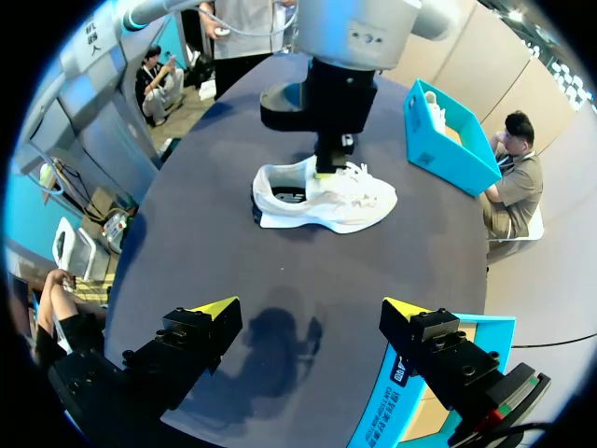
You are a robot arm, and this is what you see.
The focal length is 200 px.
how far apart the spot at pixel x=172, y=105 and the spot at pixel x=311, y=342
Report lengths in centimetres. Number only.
256.4
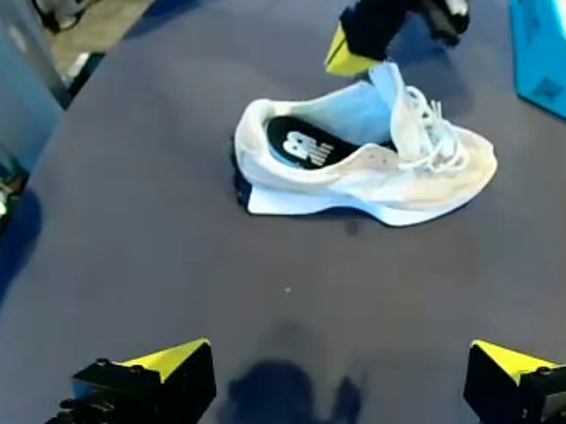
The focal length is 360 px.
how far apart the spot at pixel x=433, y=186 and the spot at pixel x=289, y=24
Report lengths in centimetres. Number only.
34.4
